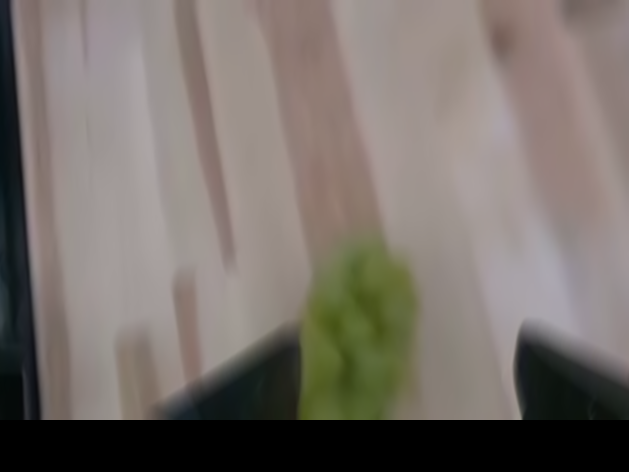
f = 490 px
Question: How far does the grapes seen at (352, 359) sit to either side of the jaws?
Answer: 15 mm left

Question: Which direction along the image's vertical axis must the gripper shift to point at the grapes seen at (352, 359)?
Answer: down

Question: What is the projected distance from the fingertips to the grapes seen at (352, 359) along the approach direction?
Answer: approx. 103 mm

